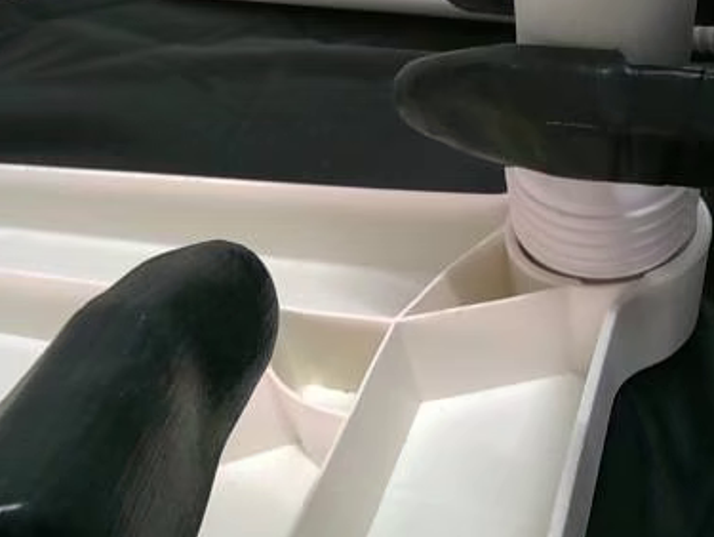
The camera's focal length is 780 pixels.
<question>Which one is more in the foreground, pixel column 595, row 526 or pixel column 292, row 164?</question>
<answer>pixel column 595, row 526</answer>
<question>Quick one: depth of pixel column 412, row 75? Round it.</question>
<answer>6 inches</answer>
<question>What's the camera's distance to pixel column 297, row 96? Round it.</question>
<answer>13 inches</answer>
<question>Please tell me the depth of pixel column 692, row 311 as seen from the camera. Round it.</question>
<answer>7 inches</answer>
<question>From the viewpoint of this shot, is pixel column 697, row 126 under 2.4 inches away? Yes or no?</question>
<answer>no</answer>
